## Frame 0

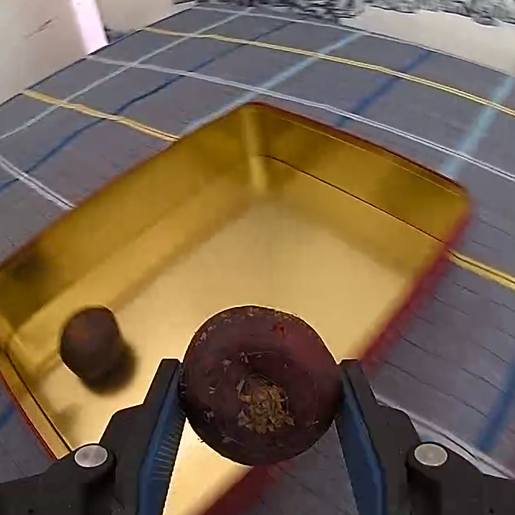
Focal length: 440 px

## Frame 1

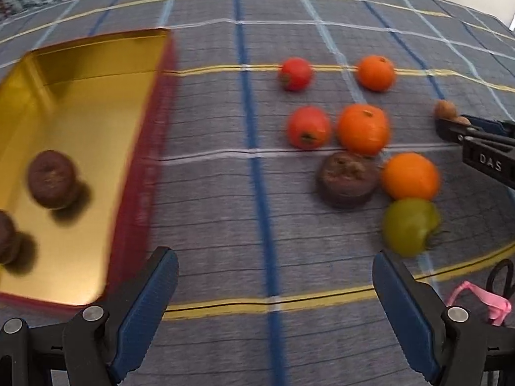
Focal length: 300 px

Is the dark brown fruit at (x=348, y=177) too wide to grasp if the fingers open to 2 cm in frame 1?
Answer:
yep
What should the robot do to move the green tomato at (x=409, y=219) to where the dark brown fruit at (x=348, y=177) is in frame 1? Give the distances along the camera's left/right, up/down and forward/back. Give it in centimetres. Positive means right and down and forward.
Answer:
[-3.3, -2.5, 2.2]
